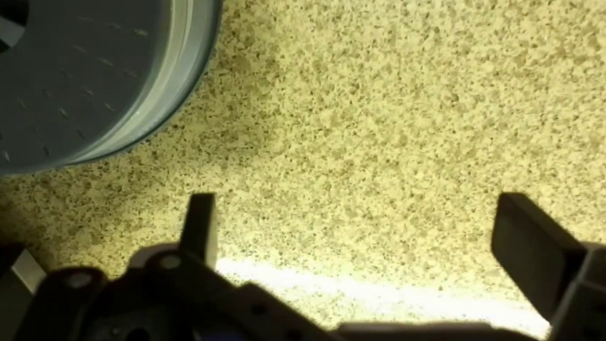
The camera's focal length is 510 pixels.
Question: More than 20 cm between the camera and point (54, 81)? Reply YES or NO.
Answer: YES

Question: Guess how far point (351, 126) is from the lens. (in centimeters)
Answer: 39.8 cm

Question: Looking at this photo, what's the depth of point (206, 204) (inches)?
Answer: 5.6 in

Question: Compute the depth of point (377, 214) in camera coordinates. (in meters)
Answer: 0.432 m

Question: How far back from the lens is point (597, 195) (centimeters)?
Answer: 44.6 cm

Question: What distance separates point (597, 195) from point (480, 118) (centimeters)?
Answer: 12.9 cm

